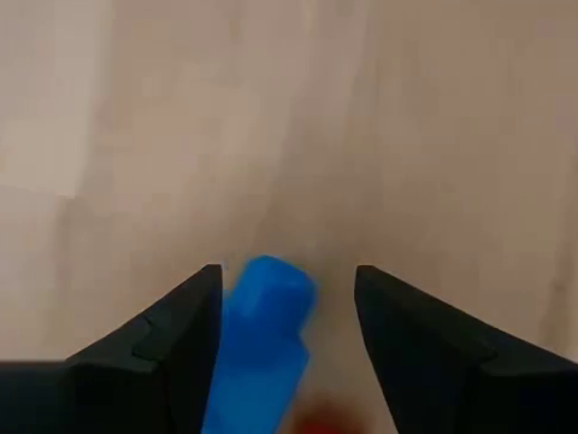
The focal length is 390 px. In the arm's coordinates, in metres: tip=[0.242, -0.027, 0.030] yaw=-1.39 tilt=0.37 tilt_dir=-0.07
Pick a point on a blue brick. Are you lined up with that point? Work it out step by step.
Blue brick: at (263, 328)
Spot straight below the gripper: (276, 278)
Error right in the image ≈ -0.005 m
Error up in the image ≈ -0.016 m
Image right, in the arm's axes = (cos(yaw), sin(yaw)) = (cos(-1.39), sin(-1.39)) = (0.180, -0.984)
Image up, in the arm's axes = (-sin(yaw), cos(yaw)) = (0.984, 0.180)
Move = error right * image right + error up * image up = -0.005 * (0.180, -0.984) + (-0.016) * (0.984, 0.180) = (-0.017, 0.002) m
New position = tip + move = (0.242, -0.027) + (-0.017, 0.002) = (0.225, -0.025) m
Length of the move = sqrt((-0.017)^2 + 0.002^2) = 0.017 m
Lined up (within 0.02 m)? 0.017 < 0.02, so yes
